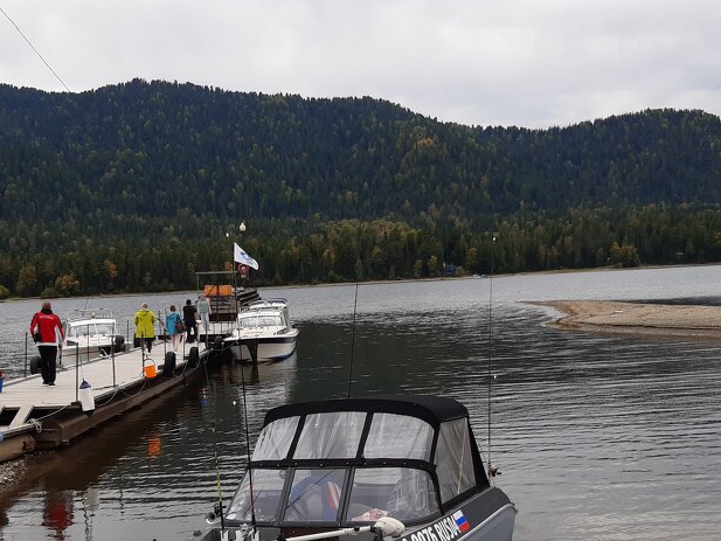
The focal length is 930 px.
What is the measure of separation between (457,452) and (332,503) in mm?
2236

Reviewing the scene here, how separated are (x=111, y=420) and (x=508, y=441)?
1230 cm

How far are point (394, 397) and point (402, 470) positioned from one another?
49.8 inches

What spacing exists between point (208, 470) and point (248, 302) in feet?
129

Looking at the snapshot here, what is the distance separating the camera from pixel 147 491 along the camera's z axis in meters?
19.1

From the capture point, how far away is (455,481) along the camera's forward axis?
11887mm

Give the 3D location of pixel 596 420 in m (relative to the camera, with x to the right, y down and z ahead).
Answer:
(6.47, 4.11, 25.43)

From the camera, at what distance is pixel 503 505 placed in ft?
42.3

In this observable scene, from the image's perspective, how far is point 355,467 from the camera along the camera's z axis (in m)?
10.9

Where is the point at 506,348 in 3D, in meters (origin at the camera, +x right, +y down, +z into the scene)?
(7.48, 4.05, 47.69)

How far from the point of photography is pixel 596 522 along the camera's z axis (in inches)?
604

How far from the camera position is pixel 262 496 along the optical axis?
1096 cm

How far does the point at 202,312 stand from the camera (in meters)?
48.5

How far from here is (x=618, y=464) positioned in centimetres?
1979

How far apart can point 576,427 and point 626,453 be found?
3.76 m

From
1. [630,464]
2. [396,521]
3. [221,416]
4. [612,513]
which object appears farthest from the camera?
[221,416]

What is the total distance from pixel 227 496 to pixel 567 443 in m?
8.90

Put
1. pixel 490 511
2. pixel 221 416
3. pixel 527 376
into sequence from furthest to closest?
1. pixel 527 376
2. pixel 221 416
3. pixel 490 511

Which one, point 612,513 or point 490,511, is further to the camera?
point 612,513

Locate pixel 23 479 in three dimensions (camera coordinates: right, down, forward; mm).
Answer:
(-7365, 4585, 20052)

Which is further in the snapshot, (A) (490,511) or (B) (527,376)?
(B) (527,376)

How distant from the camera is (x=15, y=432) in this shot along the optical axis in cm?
2129

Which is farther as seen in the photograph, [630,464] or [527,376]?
[527,376]
